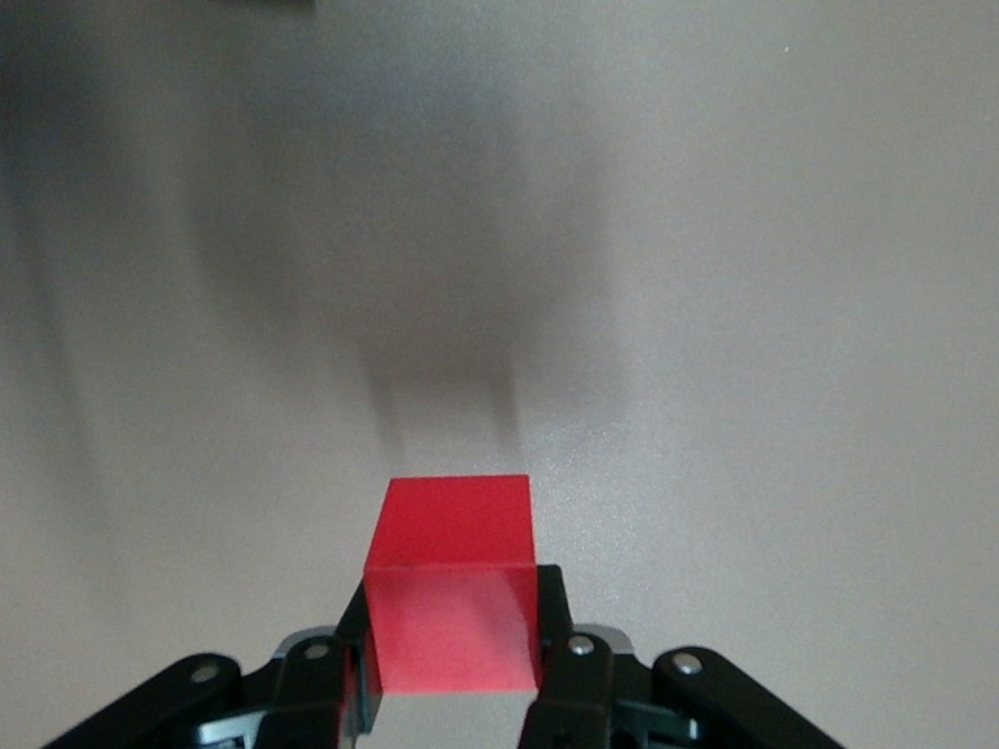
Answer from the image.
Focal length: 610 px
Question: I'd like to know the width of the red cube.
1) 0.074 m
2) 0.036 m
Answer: 2) 0.036 m

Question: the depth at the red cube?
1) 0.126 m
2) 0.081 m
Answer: 1) 0.126 m

